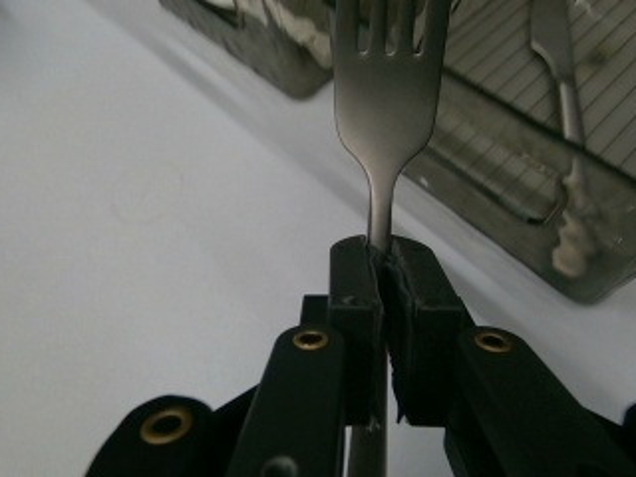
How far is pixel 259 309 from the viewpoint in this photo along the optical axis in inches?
7.64

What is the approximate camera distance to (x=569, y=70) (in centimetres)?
22.5

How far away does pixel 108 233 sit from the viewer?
22.4 centimetres

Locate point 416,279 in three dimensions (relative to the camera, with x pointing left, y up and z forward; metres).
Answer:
(-0.020, -0.008, 0.086)

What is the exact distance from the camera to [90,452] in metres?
0.178

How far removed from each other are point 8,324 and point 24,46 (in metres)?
0.202

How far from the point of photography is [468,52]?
0.242 metres

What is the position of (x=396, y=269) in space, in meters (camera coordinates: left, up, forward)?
(-0.017, -0.007, 0.095)

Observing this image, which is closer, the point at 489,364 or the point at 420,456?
the point at 489,364

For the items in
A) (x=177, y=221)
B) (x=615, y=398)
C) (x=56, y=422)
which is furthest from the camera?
(x=177, y=221)

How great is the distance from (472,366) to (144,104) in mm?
253

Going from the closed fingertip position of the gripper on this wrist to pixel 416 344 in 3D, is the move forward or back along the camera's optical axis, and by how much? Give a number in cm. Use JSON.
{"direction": "back", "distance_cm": 3.6}

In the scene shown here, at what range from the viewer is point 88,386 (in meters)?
0.190

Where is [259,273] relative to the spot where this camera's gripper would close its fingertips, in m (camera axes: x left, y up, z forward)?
(0.040, -0.008, 0.089)

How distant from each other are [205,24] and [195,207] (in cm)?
11.8

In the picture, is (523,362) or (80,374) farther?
(80,374)

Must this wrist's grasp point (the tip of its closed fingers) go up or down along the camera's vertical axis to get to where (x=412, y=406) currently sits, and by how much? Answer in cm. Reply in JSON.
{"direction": "down", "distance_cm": 2.2}

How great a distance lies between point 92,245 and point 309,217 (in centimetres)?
11.2

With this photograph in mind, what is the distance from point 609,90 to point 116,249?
266 millimetres

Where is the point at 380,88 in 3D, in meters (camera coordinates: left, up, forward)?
(-0.015, 0.036, 0.102)

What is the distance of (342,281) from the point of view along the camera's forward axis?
8.7 centimetres

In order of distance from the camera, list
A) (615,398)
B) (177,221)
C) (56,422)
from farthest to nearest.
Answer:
(177,221) > (56,422) > (615,398)

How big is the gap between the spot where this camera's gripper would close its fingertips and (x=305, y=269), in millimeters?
89

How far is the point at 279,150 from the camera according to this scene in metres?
0.231

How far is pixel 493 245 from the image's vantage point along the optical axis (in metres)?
0.191

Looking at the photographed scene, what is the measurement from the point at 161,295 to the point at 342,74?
14.4 cm

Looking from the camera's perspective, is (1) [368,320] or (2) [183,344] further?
(2) [183,344]
